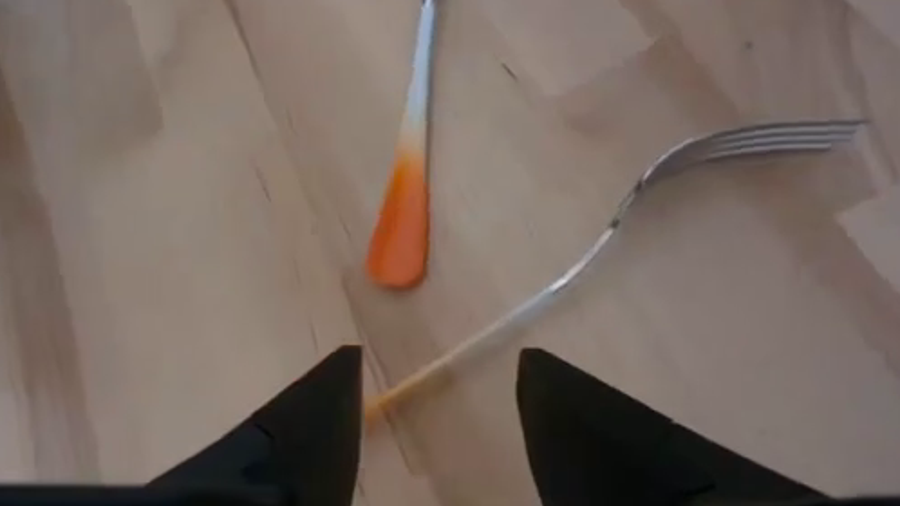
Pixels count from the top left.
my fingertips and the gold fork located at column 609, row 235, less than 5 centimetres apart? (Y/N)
N
